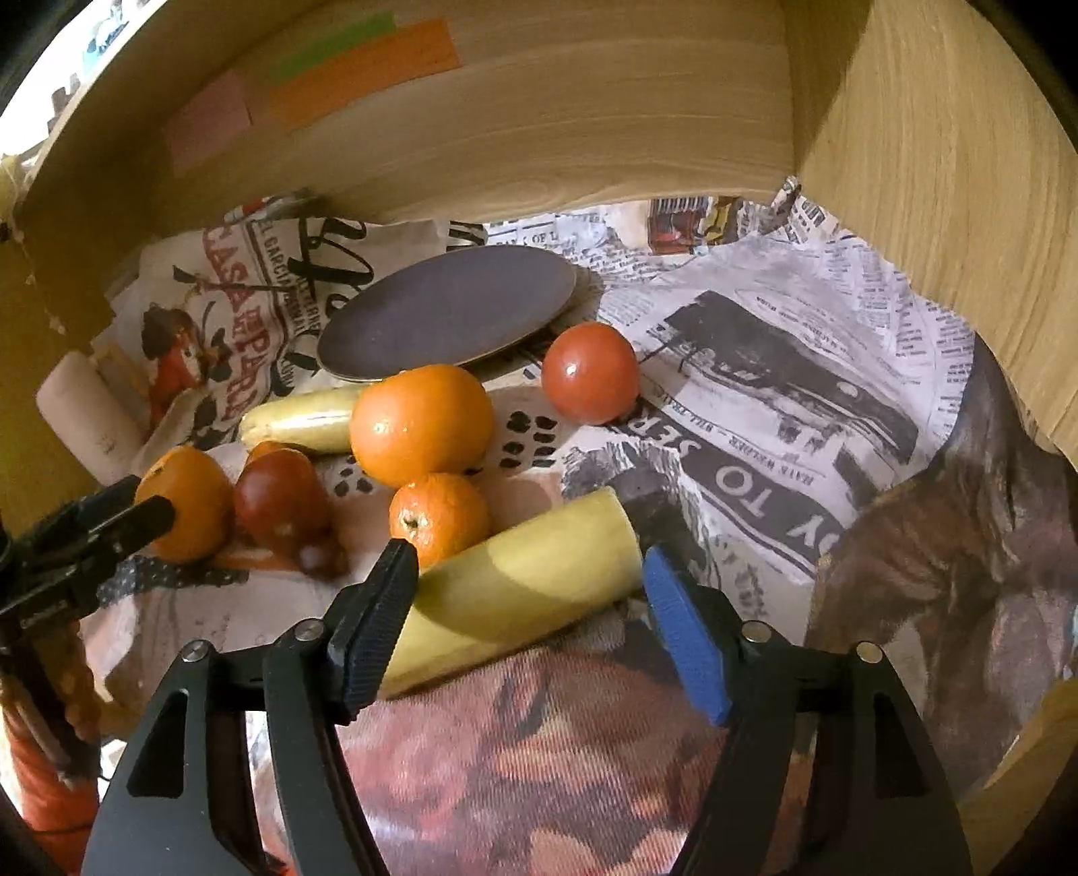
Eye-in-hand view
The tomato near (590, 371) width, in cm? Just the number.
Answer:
4.5
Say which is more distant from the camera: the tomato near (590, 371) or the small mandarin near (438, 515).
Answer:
tomato
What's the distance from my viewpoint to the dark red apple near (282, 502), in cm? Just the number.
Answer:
15.3
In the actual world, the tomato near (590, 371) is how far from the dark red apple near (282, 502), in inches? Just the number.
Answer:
5.6
